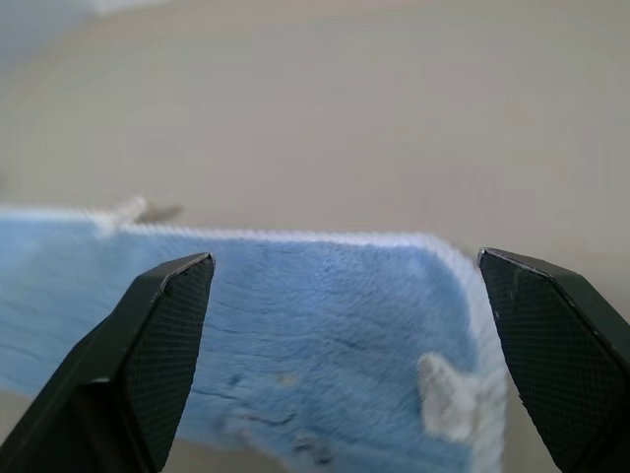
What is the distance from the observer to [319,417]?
126mm

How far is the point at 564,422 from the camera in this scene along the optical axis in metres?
0.068

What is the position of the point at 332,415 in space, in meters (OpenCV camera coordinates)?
(0.007, 0.058, 0.126)

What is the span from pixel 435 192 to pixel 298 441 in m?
0.125

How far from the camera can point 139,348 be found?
0.061m

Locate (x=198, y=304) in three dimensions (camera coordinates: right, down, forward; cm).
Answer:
(-2.6, 1.6, 9.2)

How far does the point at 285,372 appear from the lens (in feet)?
0.460

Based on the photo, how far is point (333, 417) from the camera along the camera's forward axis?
4.94 inches

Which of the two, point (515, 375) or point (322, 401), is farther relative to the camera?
point (322, 401)

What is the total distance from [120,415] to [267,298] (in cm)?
11.0

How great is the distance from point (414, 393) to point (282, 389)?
4.5cm

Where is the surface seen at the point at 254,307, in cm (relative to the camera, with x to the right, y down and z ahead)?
(-2.3, 3.1, 16.6)

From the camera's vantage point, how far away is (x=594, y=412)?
0.062 meters

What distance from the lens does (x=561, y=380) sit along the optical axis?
2.73 inches

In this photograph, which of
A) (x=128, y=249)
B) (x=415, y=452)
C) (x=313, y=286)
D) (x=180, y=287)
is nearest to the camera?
(x=180, y=287)

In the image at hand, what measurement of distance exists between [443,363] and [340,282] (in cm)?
5.3

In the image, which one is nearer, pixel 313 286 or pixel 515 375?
pixel 515 375

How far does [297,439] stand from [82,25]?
99.2cm

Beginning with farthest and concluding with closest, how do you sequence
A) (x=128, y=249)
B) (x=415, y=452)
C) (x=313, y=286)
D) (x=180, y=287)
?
(x=128, y=249) → (x=313, y=286) → (x=415, y=452) → (x=180, y=287)

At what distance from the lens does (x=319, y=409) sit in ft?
0.420

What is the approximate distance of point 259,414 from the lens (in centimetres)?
13.2

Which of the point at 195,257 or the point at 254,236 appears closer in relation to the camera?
the point at 195,257

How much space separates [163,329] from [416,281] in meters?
0.108
